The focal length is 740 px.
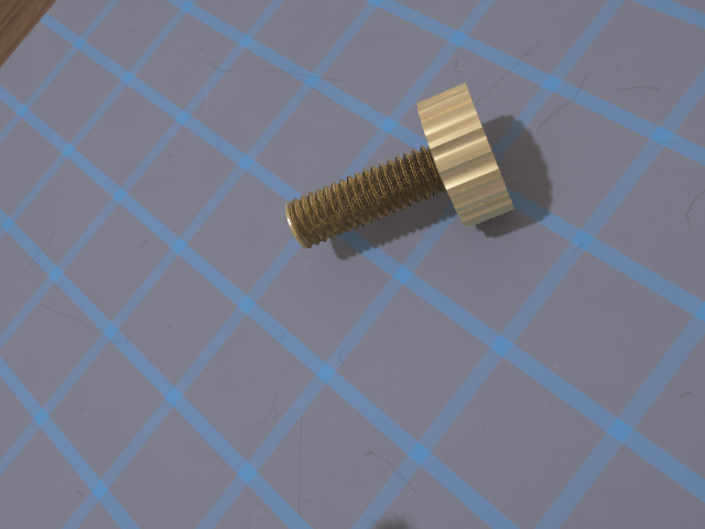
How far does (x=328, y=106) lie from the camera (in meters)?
0.258

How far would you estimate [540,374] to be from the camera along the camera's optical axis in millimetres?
201

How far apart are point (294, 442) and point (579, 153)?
4.75 inches

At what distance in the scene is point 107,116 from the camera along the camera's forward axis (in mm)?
297

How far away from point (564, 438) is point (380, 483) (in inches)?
2.05

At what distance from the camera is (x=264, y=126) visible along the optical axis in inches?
10.45

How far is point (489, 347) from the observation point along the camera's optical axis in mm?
208

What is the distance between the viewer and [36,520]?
0.243m

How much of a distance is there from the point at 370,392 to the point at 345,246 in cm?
4.8

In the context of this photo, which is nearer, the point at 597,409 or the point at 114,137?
the point at 597,409

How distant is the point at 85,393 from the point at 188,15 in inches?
6.08

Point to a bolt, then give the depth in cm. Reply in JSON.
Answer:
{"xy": [413, 176], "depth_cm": 20.8}

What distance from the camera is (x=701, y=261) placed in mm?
196

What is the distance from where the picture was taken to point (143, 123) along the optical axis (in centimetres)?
28.8

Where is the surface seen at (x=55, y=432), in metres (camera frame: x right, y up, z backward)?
(-0.101, -0.057, -0.252)

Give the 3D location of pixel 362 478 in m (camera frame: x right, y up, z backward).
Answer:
(0.003, -0.061, -0.208)
